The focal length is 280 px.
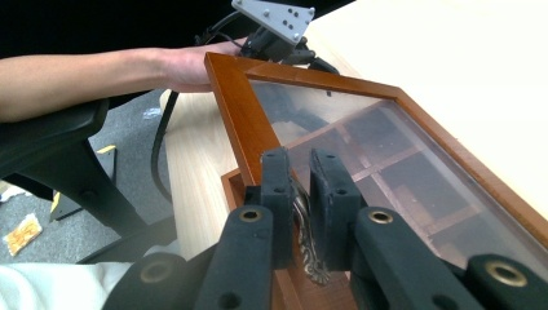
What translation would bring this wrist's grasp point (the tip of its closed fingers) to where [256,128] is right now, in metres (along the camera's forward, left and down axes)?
(0.070, 0.020, -0.024)

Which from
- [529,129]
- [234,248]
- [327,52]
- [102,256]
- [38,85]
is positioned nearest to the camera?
[234,248]

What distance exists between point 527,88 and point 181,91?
40.6 centimetres

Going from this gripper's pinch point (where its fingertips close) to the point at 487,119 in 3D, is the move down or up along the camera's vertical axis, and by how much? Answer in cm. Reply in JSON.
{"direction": "up", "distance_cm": 4.5}

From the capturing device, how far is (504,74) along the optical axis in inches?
12.88

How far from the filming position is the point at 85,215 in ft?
4.321

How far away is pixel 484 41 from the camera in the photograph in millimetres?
365

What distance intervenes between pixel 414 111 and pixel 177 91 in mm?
285

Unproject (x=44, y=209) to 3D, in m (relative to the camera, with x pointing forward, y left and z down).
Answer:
(1.406, 1.155, 0.279)

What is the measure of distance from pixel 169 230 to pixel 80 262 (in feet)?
0.597

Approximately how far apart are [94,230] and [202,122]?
3.756 ft

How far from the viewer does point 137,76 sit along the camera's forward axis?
338mm

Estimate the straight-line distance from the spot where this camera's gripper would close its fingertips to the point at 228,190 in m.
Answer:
0.197

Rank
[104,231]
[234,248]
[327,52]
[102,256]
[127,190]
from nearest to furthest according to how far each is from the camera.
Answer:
[234,248] < [327,52] < [102,256] < [104,231] < [127,190]

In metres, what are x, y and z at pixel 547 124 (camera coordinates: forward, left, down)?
(0.279, -0.273, -0.030)

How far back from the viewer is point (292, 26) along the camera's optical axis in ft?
0.934

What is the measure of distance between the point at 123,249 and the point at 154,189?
2.796ft

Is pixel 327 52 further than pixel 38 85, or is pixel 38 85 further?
pixel 327 52

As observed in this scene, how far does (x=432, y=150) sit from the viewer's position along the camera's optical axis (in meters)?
0.259

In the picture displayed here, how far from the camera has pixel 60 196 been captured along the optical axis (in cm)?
140.9

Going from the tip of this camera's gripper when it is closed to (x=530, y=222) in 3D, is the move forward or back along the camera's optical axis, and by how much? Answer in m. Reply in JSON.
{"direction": "forward", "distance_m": 0.093}

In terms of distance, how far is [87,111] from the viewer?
13.69 inches

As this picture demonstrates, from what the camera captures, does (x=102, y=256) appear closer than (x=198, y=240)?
No

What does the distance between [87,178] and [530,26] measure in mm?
648

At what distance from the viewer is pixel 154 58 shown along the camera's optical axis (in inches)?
12.97

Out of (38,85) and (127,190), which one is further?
(127,190)

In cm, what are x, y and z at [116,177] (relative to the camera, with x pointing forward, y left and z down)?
(141.2, 79.1, 11.6)
